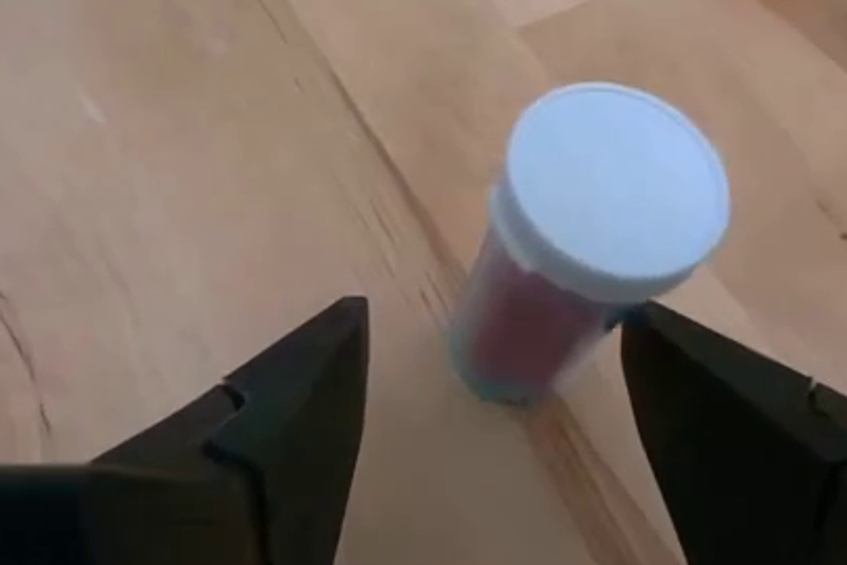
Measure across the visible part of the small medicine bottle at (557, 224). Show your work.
True size ≈ 2.1 cm
Edge pixels: (504, 160), (626, 309)
Size in the image = √((626 - 504)² + (309 - 160)²) = 193 px
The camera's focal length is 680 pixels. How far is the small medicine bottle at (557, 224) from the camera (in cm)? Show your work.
Distance from the camera = focal length × true size / size in the image = 680 × 2.1 / 193 = 7.4 cm
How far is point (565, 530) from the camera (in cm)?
11.9
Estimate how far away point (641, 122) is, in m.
0.08
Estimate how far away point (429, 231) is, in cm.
14.4
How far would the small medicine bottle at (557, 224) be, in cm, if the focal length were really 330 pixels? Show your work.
Distance from the camera = focal length × true size / size in the image = 330 × 2.1 / 193 = 3.6 cm
